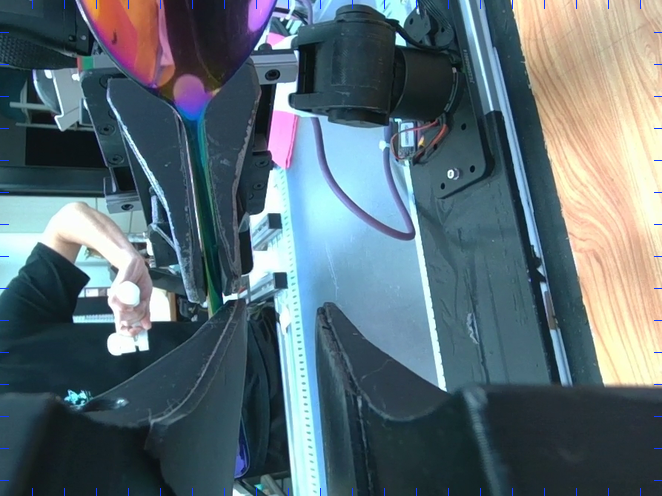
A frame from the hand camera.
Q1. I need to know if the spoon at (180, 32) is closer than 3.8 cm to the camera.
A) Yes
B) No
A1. B)

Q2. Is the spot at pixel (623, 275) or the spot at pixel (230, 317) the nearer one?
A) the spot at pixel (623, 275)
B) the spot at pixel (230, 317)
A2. B)

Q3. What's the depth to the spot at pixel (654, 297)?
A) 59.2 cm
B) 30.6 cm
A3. B)

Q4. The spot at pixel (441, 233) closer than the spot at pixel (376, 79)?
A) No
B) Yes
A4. A)

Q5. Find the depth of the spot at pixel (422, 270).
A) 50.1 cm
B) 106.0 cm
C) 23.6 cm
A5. A)

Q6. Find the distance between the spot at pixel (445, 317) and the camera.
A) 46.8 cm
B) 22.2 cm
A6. A)

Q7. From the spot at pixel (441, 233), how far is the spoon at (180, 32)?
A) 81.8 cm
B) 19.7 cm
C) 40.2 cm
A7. C)

